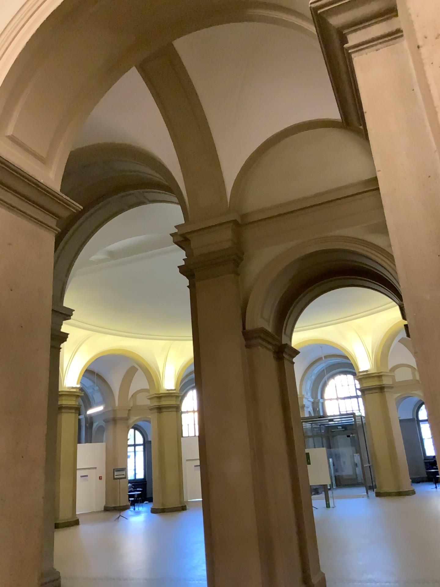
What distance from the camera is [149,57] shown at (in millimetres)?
2877

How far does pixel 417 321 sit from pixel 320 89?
150 cm

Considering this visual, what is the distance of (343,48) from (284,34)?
86cm

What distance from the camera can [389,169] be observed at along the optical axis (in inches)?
59.7

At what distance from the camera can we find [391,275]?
144 cm

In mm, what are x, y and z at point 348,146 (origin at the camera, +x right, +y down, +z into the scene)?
(537, -583, 2027)

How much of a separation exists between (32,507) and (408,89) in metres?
2.28

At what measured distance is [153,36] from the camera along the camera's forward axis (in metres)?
2.79

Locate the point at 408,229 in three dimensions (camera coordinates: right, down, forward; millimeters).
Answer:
(555, -170, 1435)

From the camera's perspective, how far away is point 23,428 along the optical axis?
7.39 feet

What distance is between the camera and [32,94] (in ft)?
8.55

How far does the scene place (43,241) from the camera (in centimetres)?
263

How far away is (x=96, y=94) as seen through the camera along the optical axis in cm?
293

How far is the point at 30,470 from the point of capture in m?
2.24

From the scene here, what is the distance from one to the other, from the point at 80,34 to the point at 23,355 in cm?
172

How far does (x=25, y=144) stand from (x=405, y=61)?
77.0 inches

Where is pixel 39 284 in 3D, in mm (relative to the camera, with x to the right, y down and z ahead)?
(-936, -15, 2539)
